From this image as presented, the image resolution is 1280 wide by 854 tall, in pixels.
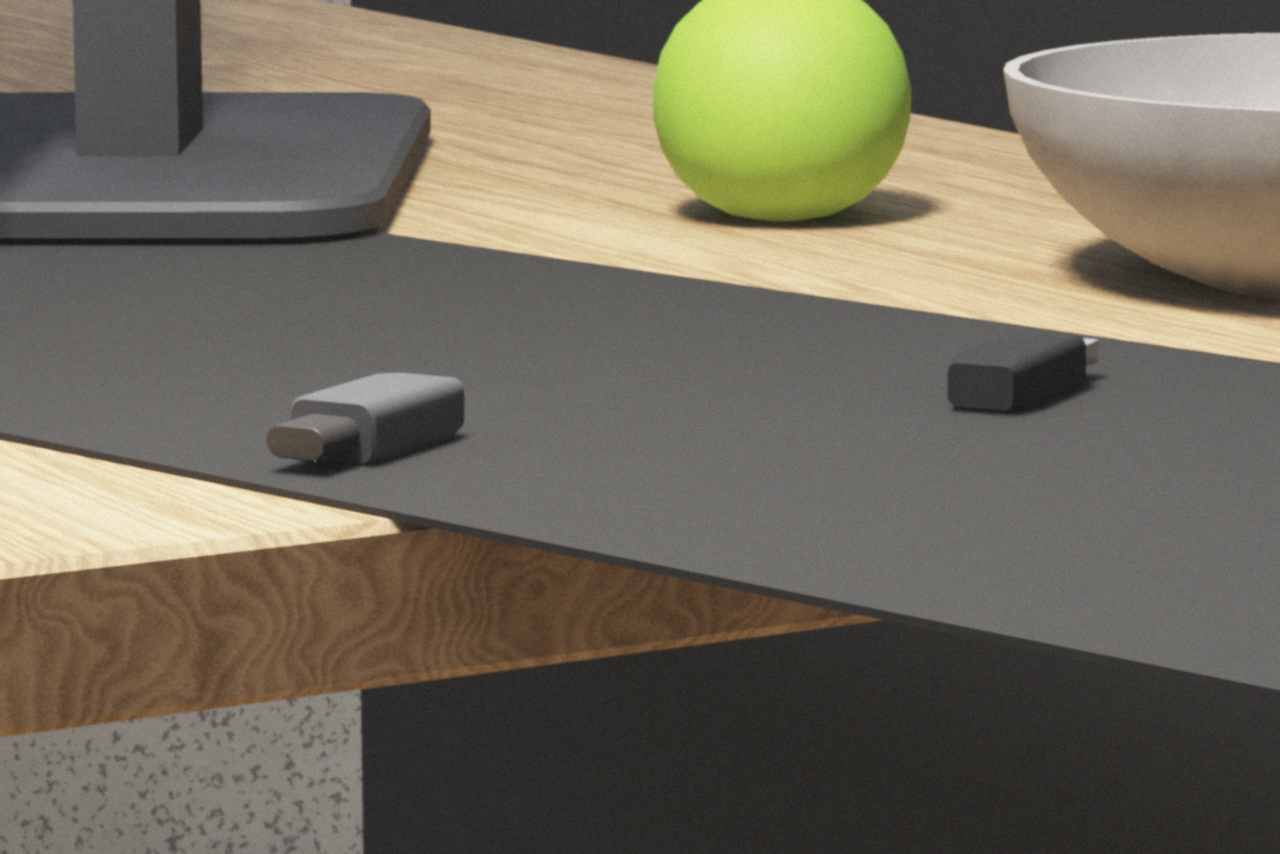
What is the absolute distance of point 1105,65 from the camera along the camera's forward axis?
3.653ft

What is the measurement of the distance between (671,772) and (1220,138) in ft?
3.011

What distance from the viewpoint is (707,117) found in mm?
1136

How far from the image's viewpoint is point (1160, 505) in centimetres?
82.0

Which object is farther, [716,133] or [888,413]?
[716,133]

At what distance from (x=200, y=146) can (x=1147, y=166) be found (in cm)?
29.5

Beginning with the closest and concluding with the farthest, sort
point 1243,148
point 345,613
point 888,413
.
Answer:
point 345,613 → point 888,413 → point 1243,148

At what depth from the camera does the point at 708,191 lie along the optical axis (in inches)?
45.25

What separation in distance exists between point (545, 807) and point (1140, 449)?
1.131 meters

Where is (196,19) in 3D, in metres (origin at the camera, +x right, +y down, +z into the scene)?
(-0.112, -0.103, 1.233)

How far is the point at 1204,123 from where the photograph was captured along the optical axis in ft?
3.271

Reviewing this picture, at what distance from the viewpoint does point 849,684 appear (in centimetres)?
176.5

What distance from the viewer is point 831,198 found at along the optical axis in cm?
114.6

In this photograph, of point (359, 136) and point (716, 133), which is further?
point (359, 136)

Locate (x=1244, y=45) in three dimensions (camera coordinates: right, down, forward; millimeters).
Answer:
(140, -88, 1132)

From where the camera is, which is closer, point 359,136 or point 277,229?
point 277,229

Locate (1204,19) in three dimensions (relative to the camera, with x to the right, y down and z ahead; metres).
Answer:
(0.177, -0.128, 1.539)

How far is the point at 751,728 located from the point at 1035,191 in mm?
644

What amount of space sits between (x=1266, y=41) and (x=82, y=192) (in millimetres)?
276

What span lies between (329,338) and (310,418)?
0.137 meters

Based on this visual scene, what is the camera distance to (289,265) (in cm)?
108.7

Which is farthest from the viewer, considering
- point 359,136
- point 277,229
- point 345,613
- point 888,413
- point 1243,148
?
point 359,136

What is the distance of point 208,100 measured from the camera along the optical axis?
51.53 inches
